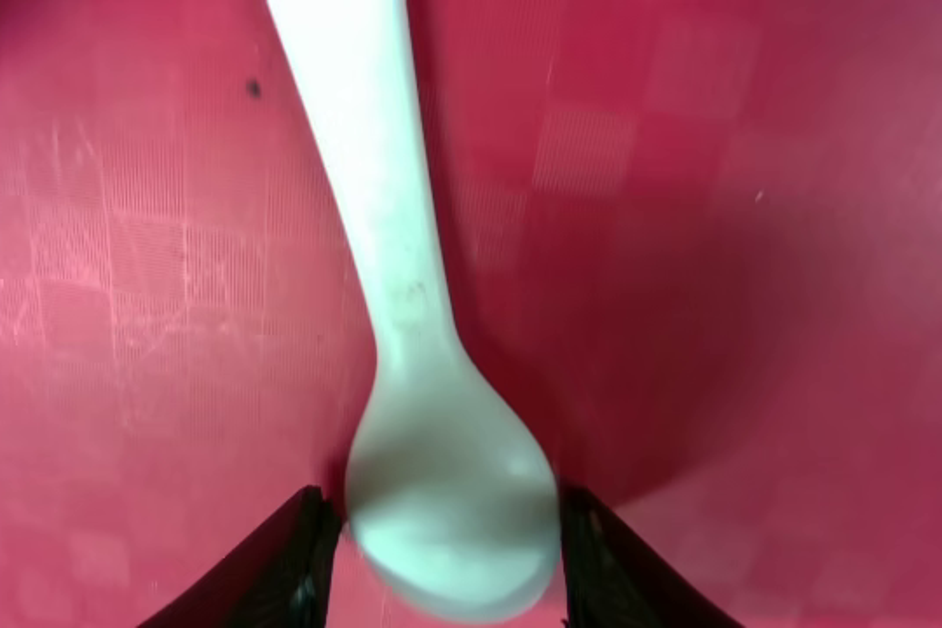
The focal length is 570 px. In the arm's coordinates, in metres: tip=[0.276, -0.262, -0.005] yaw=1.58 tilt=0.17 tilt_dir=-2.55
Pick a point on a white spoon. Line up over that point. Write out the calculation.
White spoon: pixel (450, 477)
Going straight down, the gripper lands at: (443, 515)
Error right in the image ≈ 0.001 m
Error up in the image ≈ 0.009 m
Image right, in the arm's axes = (cos(yaw), sin(yaw)) = (cos(1.58), sin(1.58)) = (-0.009, 1.000)
Image up, in the arm's axes = (-sin(yaw), cos(yaw)) = (-1.000, -0.009)
Move = error right × image right + error up × image up = 0.001 × (-0.009, 1.000) + 0.009 × (-1.000, -0.009) = (-0.009, 0.001) m
New position = tip + move = (0.276, -0.262) + (-0.009, 0.001) = (0.267, -0.261) m
Distance to move = √((-0.009)² + 0.001²) = 0.009 m
Already lined up (within 0.02 m)? 0.009 < 0.02, so yes
